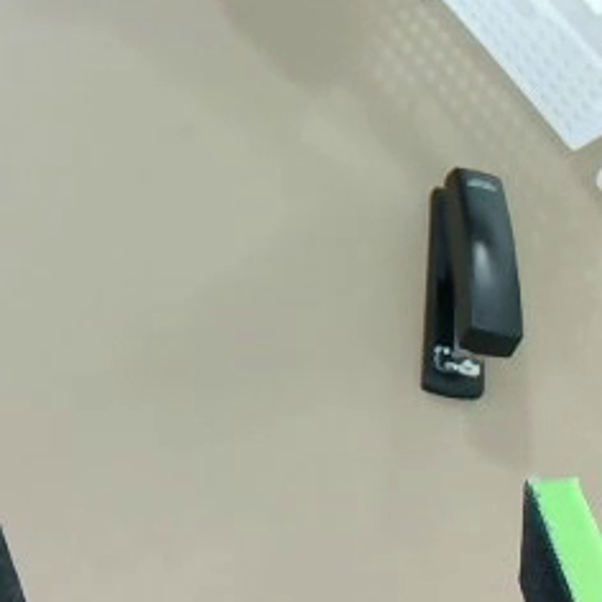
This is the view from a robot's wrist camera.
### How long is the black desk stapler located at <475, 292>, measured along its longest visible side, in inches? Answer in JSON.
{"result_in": 4.6}

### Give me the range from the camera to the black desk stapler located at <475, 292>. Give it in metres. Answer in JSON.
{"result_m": 0.422}

